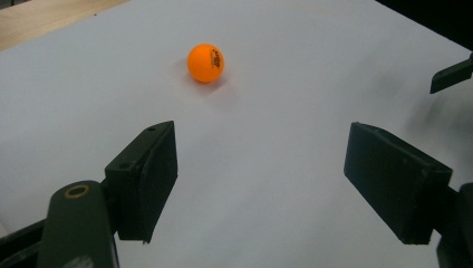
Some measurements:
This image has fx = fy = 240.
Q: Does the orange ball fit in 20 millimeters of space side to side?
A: no
